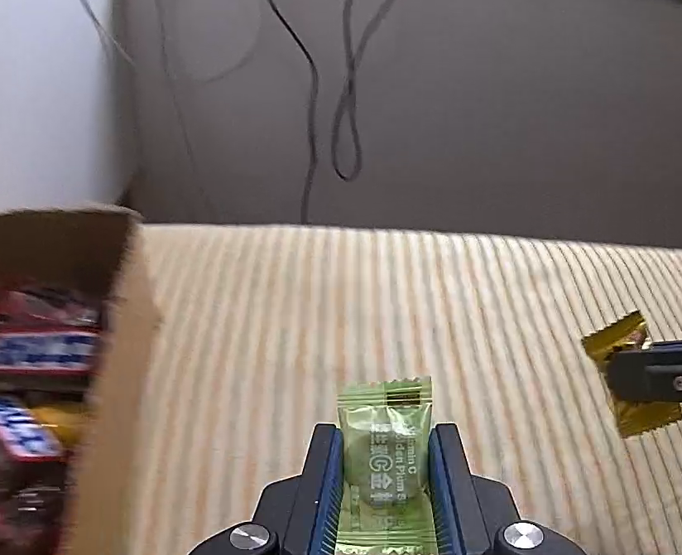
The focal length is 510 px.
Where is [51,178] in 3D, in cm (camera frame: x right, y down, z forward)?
(-26.9, -9.4, 41.3)

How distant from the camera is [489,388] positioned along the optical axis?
227 millimetres

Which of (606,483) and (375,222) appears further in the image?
(375,222)

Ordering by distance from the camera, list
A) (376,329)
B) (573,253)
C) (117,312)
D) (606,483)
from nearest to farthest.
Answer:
(117,312), (606,483), (376,329), (573,253)

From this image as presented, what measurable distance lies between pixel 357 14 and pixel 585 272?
14.98 inches

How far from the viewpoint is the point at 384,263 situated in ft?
0.95

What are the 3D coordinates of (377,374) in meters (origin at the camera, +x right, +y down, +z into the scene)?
(0.017, 0.044, 0.232)

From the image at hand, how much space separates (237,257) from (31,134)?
246 mm

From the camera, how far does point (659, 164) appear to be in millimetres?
612

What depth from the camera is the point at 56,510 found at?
0.14m

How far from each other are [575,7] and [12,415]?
2.071 feet

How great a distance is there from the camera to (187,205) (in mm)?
658

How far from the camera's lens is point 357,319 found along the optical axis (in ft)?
0.84

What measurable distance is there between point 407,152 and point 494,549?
1.898 ft

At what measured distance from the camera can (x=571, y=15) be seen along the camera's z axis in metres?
0.49

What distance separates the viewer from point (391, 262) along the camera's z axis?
292mm

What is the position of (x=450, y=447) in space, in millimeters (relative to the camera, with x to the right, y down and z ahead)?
(23, 37, 104)

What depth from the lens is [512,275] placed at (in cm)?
29.1

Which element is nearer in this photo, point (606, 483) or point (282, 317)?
point (606, 483)

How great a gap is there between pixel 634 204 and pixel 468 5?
1.255 ft

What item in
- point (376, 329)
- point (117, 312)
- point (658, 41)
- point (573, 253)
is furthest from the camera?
point (658, 41)

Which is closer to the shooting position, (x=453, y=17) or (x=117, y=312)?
(x=117, y=312)

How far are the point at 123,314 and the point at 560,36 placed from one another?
56.1 centimetres
